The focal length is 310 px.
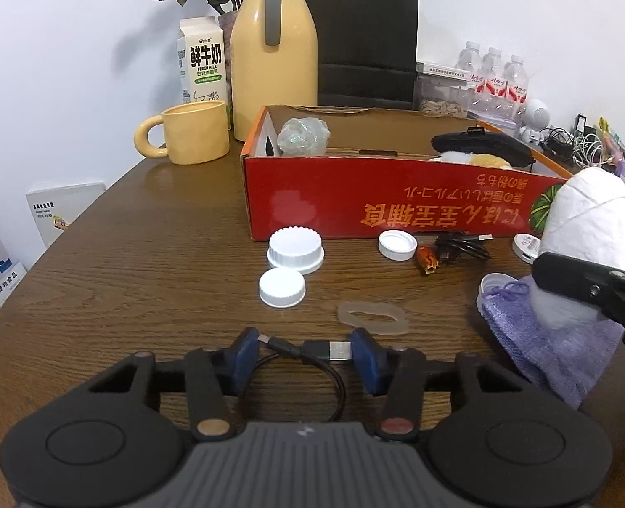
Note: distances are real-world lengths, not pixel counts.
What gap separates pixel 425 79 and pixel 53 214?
1179mm

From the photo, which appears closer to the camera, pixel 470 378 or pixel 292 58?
pixel 470 378

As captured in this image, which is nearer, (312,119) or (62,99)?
(312,119)

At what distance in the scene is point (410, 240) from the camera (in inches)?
9.32

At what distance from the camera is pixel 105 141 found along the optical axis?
2.281 feet

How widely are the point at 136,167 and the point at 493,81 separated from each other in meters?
0.738

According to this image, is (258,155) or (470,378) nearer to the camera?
(470,378)

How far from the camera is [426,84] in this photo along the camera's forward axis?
1.665 feet

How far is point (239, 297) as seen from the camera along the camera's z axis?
0.649 ft

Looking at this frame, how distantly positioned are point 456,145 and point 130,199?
0.387m

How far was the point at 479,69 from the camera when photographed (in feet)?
1.810

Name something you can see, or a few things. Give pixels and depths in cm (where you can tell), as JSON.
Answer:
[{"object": "black pouch", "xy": [476, 143], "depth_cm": 28.6}, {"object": "clear wad", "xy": [303, 134]}, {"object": "black USB cable", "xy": [308, 349]}, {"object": "translucent ring", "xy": [372, 318]}, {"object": "yellow mug", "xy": [191, 132], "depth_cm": 37.5}, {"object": "wooden table", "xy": [139, 271], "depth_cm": 21.6}]

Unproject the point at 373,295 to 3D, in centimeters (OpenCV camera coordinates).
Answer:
(4.0, 2.7, 20.1)

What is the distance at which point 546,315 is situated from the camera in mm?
127

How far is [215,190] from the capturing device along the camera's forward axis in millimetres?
329

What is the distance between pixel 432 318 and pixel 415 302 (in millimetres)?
17

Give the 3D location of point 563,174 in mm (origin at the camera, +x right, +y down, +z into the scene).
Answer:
(270, -87, 249)

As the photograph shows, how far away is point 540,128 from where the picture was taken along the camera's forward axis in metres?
0.589
